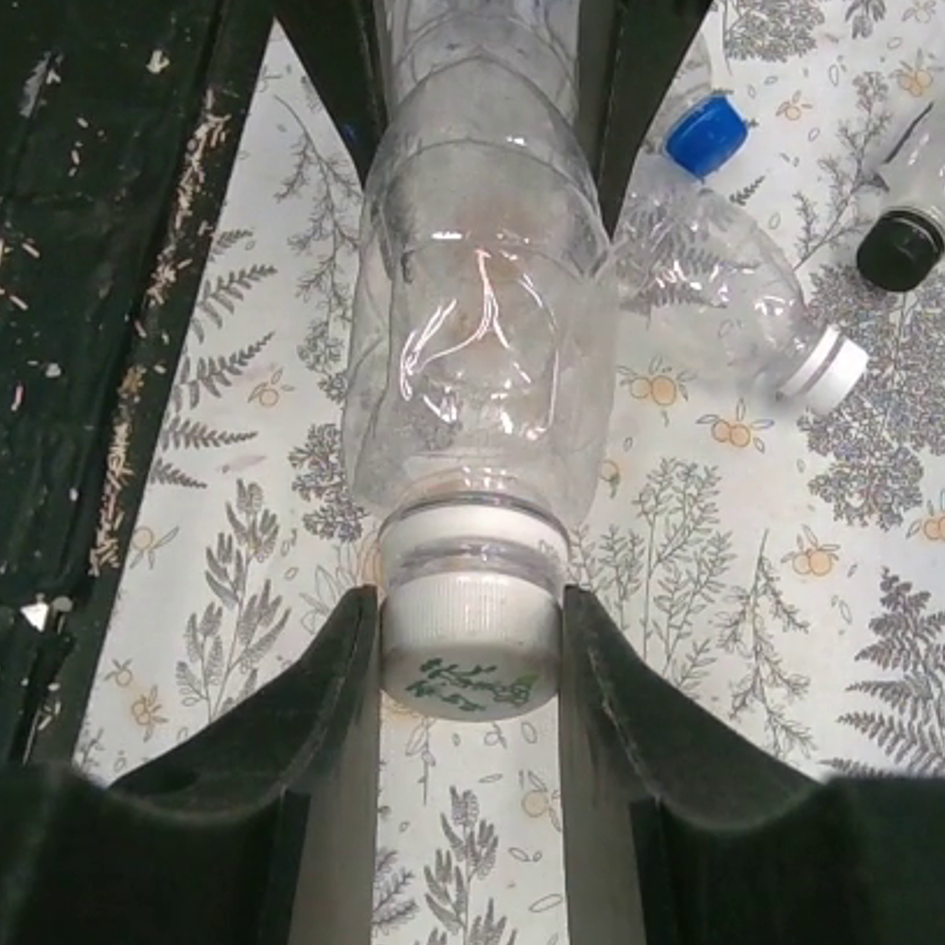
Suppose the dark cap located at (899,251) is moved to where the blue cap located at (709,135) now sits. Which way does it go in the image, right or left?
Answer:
left
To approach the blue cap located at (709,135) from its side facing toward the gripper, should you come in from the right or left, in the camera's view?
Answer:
left
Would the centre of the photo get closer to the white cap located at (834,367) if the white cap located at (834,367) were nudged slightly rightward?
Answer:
no
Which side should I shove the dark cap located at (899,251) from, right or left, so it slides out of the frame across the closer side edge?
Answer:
left
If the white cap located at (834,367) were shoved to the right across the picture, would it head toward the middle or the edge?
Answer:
the edge
